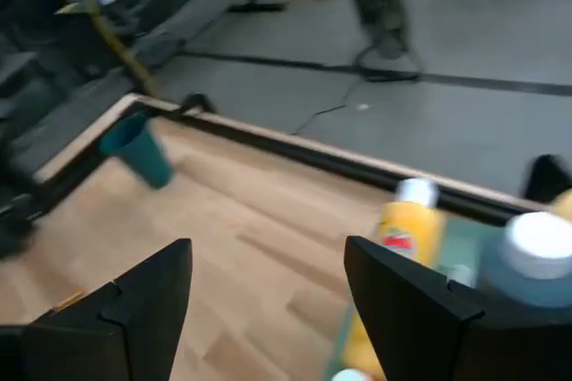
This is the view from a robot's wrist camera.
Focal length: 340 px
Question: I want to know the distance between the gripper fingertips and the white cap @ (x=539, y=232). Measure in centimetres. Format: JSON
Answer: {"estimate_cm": 15.1}

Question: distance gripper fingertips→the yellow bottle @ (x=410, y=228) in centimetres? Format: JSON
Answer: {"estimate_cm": 19.9}

